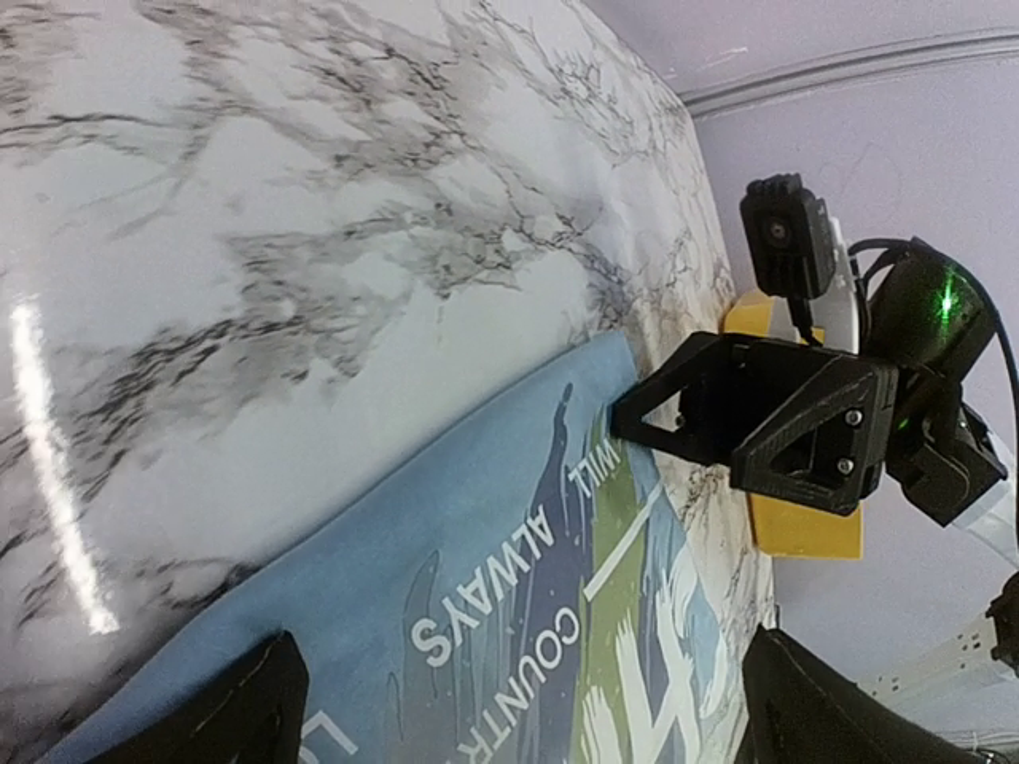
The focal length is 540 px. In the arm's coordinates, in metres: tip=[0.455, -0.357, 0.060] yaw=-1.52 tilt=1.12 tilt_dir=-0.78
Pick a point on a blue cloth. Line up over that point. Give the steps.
Blue cloth: pixel (489, 611)
Where the gripper would land: (367, 637)
Error right in the image ≈ 0.049 m
Error up in the image ≈ 0.000 m
Image right, in the arm's axes = (cos(yaw), sin(yaw)) = (cos(-1.52), sin(-1.52)) = (0.051, -0.999)
Image up, in the arm's axes = (-sin(yaw), cos(yaw)) = (0.999, 0.051)
Move = error right × image right + error up × image up = 0.049 × (0.051, -0.999) + 0.000 × (0.999, 0.051) = (0.002, -0.049) m
New position = tip + move = (0.455, -0.357) + (0.002, -0.049) = (0.457, -0.406) m
Distance to move = √(0.002² + (-0.049)²) = 0.049 m
Lined up before moving (within 0.02 m)? 0.049 ≥ 0.02, so no
